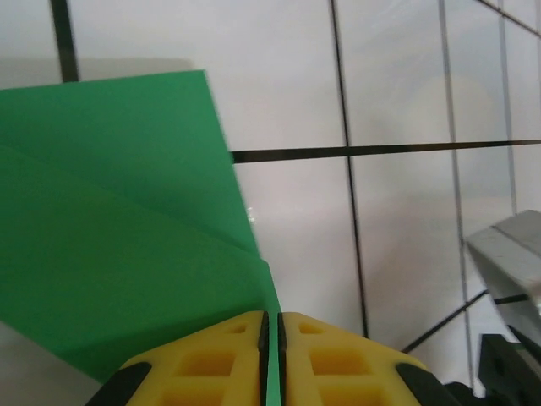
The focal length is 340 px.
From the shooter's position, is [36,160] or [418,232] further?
[418,232]

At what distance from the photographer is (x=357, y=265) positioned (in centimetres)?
14.3

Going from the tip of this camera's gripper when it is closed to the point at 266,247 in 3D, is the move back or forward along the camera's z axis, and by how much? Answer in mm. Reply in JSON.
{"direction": "forward", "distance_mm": 20}

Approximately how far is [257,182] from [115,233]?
0.049 metres

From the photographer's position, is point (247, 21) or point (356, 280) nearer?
point (247, 21)

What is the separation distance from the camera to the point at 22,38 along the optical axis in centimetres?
7.3

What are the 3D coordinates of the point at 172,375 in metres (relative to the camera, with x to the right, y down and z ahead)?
(-0.018, 0.031, 0.061)

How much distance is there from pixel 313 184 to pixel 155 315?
0.242 feet

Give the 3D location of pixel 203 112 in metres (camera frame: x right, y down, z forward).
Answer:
(-0.018, -0.026, 0.093)

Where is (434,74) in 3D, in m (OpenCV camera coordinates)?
(0.093, -0.074, 0.188)

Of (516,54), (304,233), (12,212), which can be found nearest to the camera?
(12,212)

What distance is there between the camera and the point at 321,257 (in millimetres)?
130

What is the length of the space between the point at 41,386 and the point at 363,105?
14.5 centimetres

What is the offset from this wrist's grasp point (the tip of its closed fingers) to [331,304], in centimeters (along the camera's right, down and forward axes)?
(2.4, 0.6, 3.9)

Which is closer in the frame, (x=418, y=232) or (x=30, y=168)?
(x=30, y=168)

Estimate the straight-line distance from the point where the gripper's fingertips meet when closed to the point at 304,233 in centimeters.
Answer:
4.1

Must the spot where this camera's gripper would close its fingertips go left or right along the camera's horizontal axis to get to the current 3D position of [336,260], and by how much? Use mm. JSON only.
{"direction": "right", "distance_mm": 26}

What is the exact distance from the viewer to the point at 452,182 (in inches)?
7.84

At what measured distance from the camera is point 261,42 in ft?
0.374

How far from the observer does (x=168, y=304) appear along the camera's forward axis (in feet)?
0.262

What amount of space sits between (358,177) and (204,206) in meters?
0.077

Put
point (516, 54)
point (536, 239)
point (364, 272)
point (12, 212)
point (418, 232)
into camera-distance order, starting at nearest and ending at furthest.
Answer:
1. point (12, 212)
2. point (536, 239)
3. point (364, 272)
4. point (418, 232)
5. point (516, 54)

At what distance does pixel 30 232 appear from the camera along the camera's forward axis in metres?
0.067

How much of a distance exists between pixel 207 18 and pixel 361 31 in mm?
78

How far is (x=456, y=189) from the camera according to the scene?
20.3cm

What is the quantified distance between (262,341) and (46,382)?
0.164 feet

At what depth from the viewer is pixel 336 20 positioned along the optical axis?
0.451 feet
